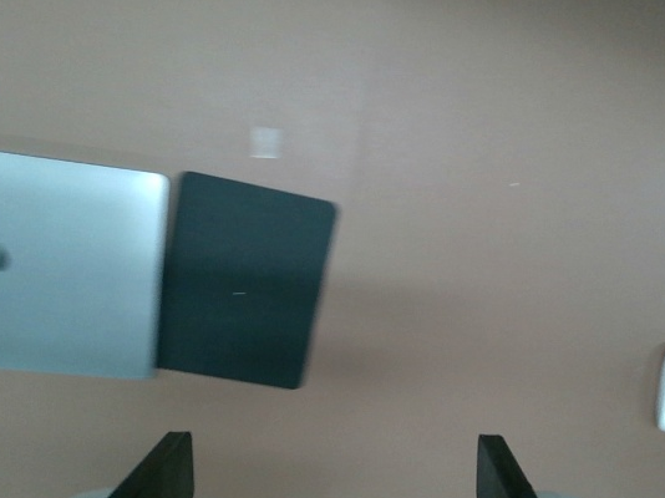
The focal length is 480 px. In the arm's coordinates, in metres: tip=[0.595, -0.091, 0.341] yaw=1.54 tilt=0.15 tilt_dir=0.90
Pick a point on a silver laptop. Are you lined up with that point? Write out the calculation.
Silver laptop: at (65, 238)
Going straight down, the gripper lands at: (317, 265)
Error right in the picture ≈ -0.240 m
Error up in the picture ≈ 0.039 m
Picture right, in the arm's axes = (cos(yaw), sin(yaw)) = (cos(1.54), sin(1.54)) = (0.031, 1.000)
Picture up, in the arm's axes = (-sin(yaw), cos(yaw)) = (-1.000, 0.031)
Move = error right · picture right + error up · picture up = -0.240 · (0.031, 1.000) + 0.039 · (-1.000, 0.031) = (-0.046, -0.239) m
Goal = tip + move = (0.595, -0.091) + (-0.046, -0.239) = (0.549, -0.330) m
Distance to move = √((-0.046)² + (-0.239)²) = 0.243 m
Lined up (within 0.02 m)? 0.243 ≥ 0.02, so no
